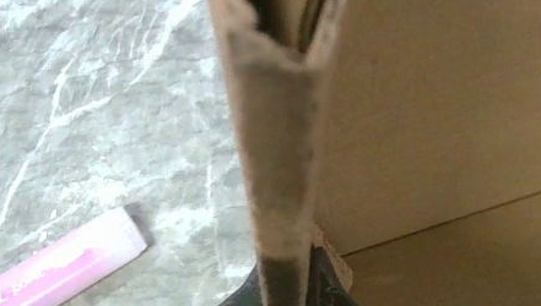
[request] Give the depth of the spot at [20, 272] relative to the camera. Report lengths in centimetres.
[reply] 21.8 cm
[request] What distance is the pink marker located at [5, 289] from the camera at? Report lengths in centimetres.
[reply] 21.6 cm
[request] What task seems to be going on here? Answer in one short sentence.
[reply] A cardboard box seems to be being handled, though the exact task isn't clear.
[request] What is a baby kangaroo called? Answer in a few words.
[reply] A joey
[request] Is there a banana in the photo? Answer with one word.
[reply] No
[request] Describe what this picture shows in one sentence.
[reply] A close view of brown cardboard, with a pink and white cylindrical object lying on a grey marbled surface at the lower left.
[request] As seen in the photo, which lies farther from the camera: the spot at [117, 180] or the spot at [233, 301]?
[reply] the spot at [117, 180]
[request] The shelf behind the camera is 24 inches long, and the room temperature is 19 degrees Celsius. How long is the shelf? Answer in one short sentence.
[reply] The shelf is 24 inches long.
